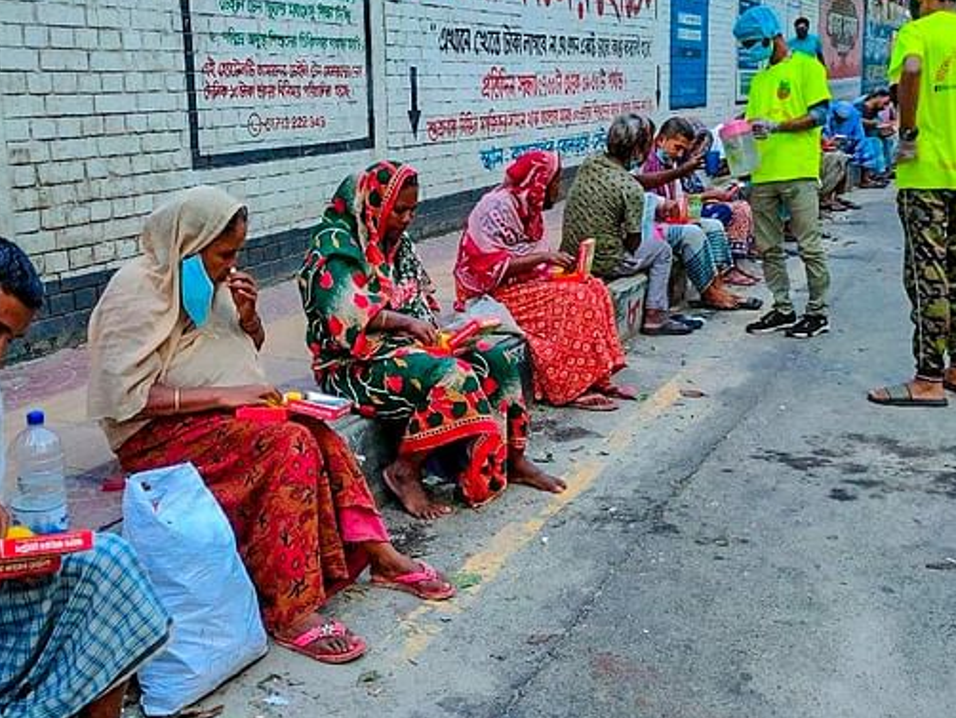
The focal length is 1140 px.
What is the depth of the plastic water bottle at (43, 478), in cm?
338.1
